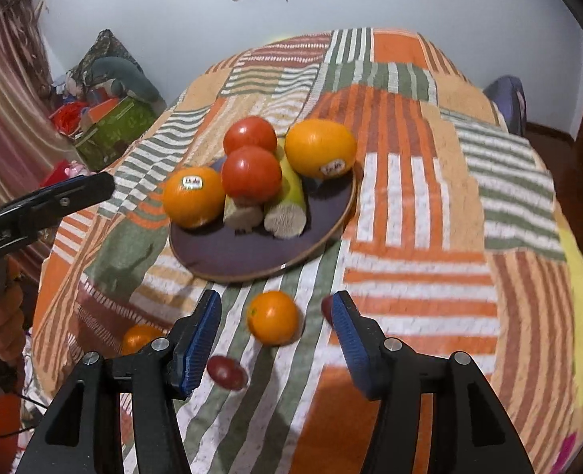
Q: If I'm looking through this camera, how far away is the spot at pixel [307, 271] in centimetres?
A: 17.8 centimetres
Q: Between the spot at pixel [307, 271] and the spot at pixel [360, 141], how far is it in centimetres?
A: 16.6 centimetres
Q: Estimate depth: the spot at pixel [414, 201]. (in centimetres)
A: 18.8 centimetres
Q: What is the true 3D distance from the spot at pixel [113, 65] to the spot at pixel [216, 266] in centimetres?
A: 165.4 centimetres
